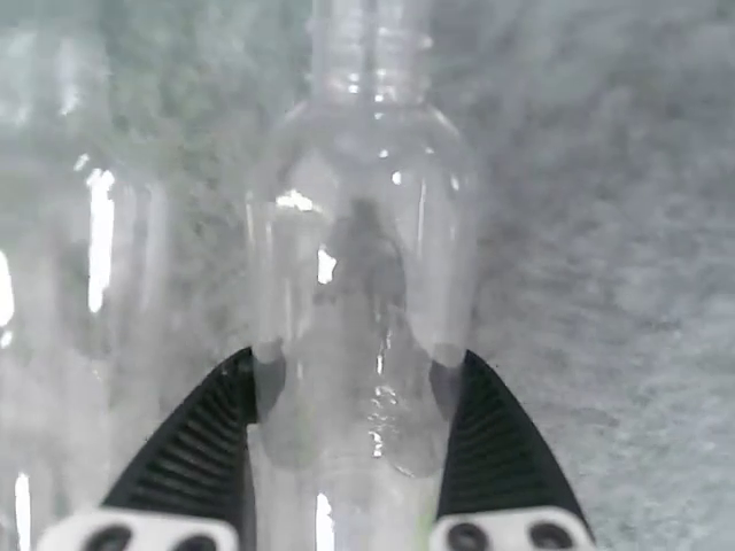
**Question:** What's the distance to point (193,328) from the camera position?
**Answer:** 13.5 cm

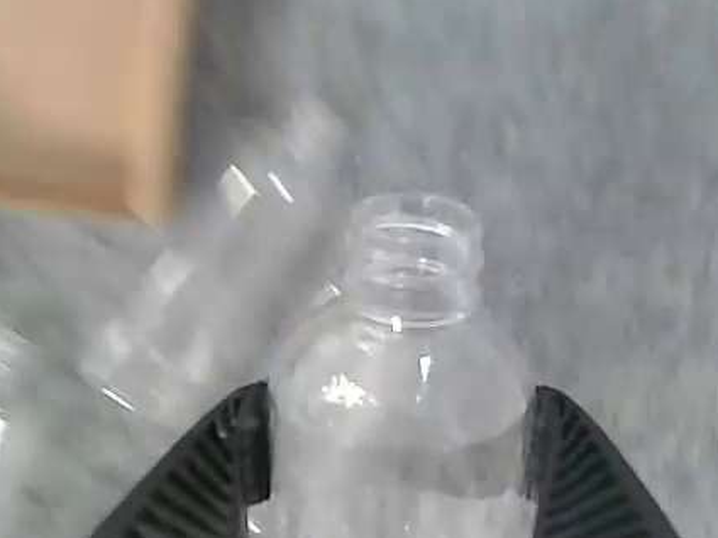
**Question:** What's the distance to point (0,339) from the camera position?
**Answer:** 26.4 cm

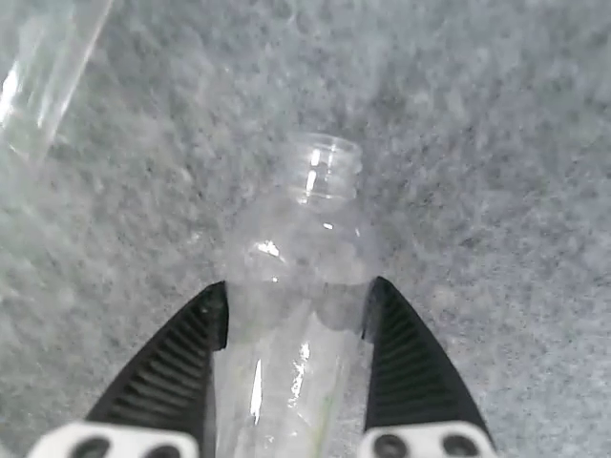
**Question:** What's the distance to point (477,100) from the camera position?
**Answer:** 11.4 cm

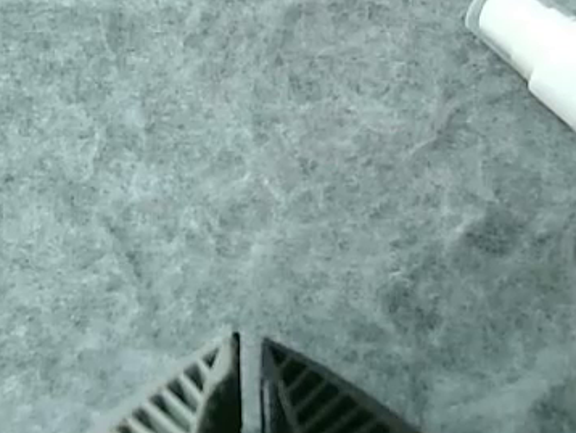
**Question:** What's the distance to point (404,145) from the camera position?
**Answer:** 18.7 cm

